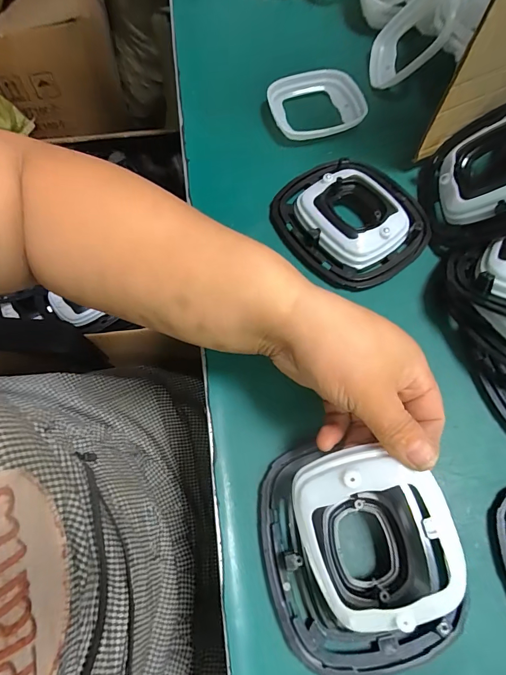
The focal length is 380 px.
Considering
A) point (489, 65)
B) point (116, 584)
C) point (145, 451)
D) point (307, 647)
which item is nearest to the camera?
point (307, 647)

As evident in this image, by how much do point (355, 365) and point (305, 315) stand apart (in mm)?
39

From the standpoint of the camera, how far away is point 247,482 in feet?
0.94

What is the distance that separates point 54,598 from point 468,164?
46.0 centimetres

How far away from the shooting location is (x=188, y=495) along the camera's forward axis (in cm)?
46.1

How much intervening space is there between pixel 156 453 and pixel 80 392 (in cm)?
11.7

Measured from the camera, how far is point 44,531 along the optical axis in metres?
0.23

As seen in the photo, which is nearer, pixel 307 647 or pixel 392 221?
pixel 307 647

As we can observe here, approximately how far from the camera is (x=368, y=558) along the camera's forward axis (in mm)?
272

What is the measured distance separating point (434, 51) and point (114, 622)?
62.3 cm

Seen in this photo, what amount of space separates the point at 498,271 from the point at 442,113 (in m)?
0.16

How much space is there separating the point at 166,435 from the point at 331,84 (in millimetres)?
470

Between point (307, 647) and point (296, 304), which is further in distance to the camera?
point (307, 647)

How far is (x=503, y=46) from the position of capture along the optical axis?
0.31m

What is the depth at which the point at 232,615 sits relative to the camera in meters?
0.26

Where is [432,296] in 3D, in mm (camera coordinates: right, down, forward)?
(167, -38, 356)

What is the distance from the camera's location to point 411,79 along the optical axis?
1.489 feet

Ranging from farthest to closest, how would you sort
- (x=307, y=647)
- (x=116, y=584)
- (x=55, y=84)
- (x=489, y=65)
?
(x=55, y=84) → (x=489, y=65) → (x=116, y=584) → (x=307, y=647)

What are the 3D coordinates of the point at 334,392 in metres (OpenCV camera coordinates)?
(0.046, 0.031, 0.216)

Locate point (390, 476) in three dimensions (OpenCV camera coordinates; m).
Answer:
(0.079, 0.080, 0.221)

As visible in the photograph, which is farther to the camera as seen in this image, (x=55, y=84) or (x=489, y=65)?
(x=55, y=84)

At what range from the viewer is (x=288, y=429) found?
0.31 meters

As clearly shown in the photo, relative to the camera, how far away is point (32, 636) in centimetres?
19.9
